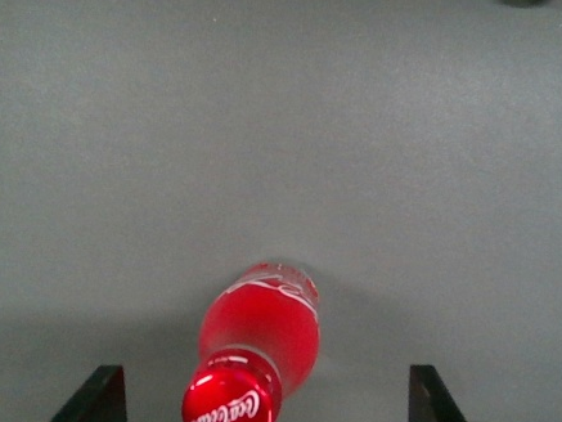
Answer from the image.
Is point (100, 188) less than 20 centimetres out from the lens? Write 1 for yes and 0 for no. 0
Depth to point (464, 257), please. roughly 31.6 centimetres
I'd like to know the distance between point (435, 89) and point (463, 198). roughly 7.3 centimetres
